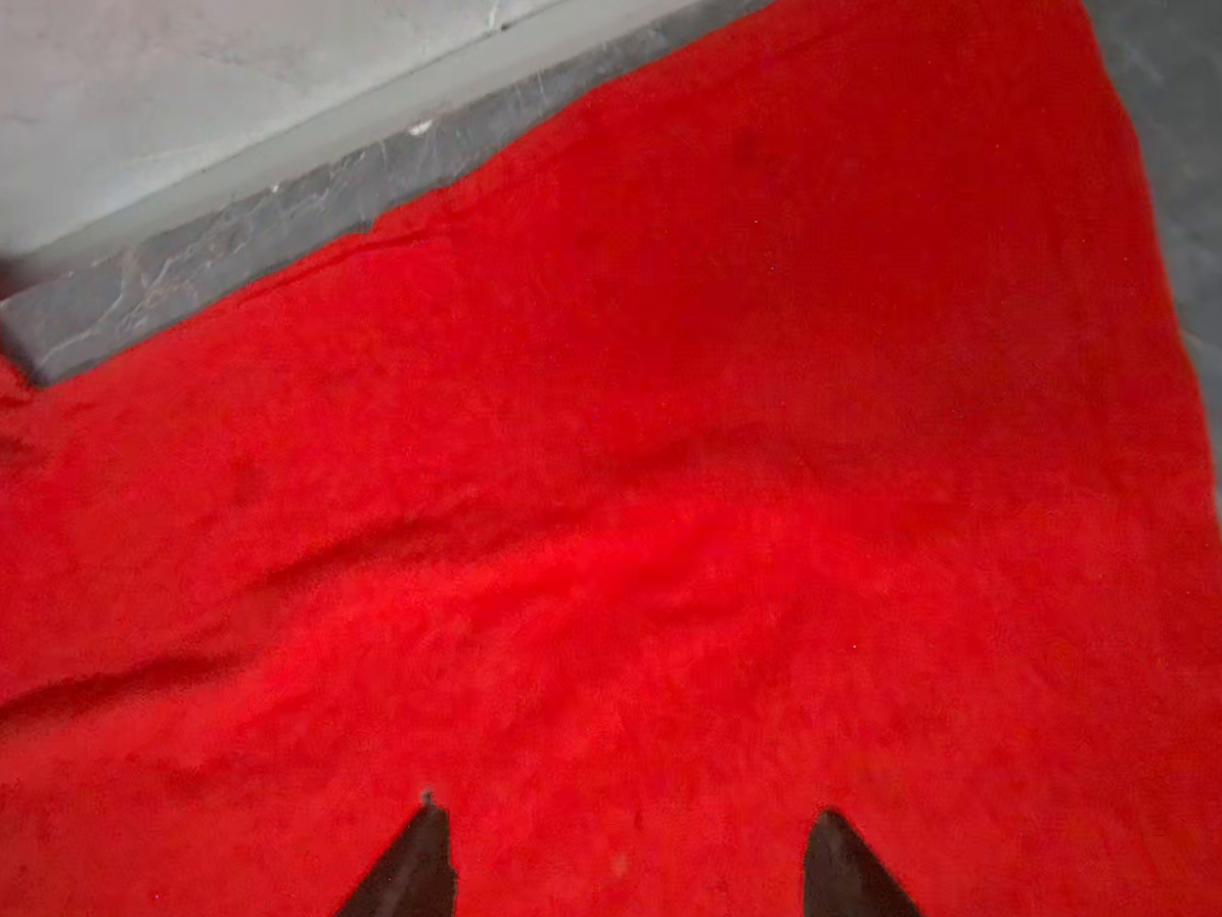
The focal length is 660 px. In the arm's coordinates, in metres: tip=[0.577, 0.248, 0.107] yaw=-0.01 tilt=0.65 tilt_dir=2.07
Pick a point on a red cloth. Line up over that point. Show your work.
Red cloth: at (666, 507)
Going straight down, the gripper lands at: (739, 694)
Gap right in the picture ~ -0.019 m
Gap up in the picture ~ 0.046 m
Picture right, in the arm's axes = (cos(yaw), sin(yaw)) = (cos(-0.01), sin(-0.01)) = (1.000, -0.010)
Picture up, in the arm's axes = (-sin(yaw), cos(yaw)) = (0.010, 1.000)
Move = gap right * picture right + gap up * picture up = -0.019 * (1.000, -0.010) + 0.046 * (0.010, 1.000) = (-0.019, 0.046) m
Goal = tip + move = (0.577, 0.248) + (-0.019, 0.046) = (0.558, 0.294) m
Length of the move = sqrt((-0.019)**2 + 0.046**2) = 0.050 m
Lined up to begin with (within 0.02 m)? 0.050 >= 0.02, so no
